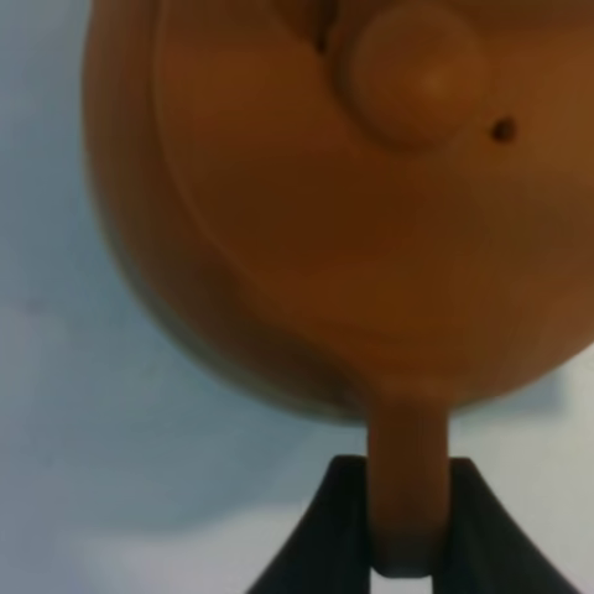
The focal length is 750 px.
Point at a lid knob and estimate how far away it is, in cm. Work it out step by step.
Pixel: (412, 76)
Edges: (362, 31), (469, 114)
Apparent size = √((469 - 362)² + (114 - 31)²) = 135 px
True size ≈ 1.9 cm
Depth = focal length · true size / apparent size = 750 · 1.9 / 135 = 10.6 cm
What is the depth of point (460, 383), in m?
0.107
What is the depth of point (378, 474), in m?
0.097
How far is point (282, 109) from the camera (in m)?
0.106
